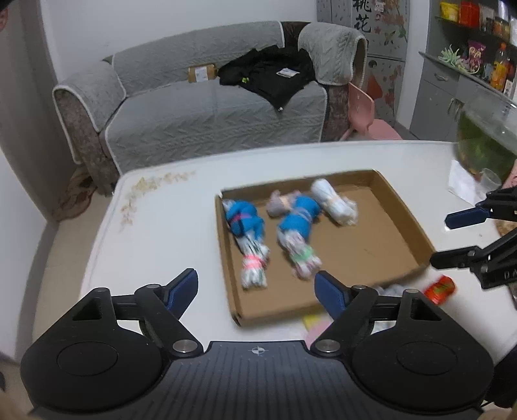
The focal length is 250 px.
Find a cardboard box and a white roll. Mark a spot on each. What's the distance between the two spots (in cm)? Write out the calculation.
Cardboard box: pixel (205, 72), depth: about 116.0 cm
White roll: pixel (342, 209), depth: about 37.3 cm
Offset in the image plane: about 93.6 cm
Depth offset = 116.0 - 37.3 = 78.7 cm
Total distance = sqrt(offset in the image plane^2 + depth offset^2) = sqrt(93.6^2 + 78.7^2) = 122.3 cm
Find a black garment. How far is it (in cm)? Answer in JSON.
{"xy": [254, 70], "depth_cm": 109.4}
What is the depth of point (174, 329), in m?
0.07
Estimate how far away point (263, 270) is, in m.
0.33
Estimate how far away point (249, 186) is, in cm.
40.8
